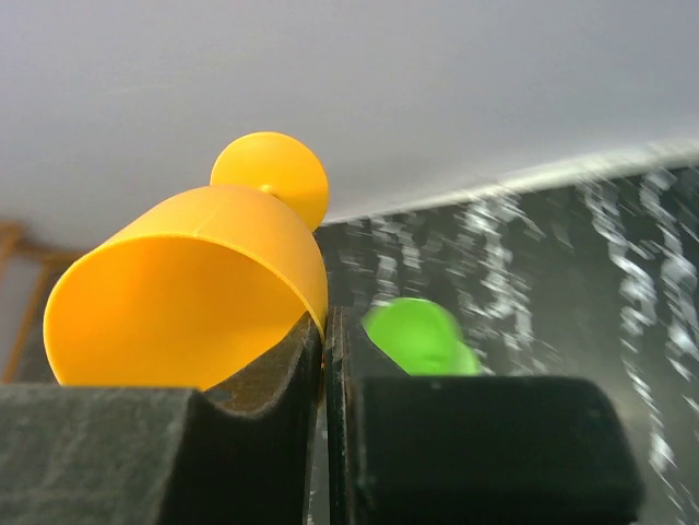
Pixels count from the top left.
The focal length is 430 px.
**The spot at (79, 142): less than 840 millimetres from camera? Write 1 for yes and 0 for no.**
1

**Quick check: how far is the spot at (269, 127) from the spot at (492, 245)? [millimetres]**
291 millimetres

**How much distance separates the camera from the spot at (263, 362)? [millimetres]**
94 millimetres

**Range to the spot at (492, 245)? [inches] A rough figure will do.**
20 inches

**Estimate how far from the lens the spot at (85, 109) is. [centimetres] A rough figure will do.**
45 centimetres

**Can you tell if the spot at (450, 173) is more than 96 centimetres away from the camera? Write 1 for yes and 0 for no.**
0

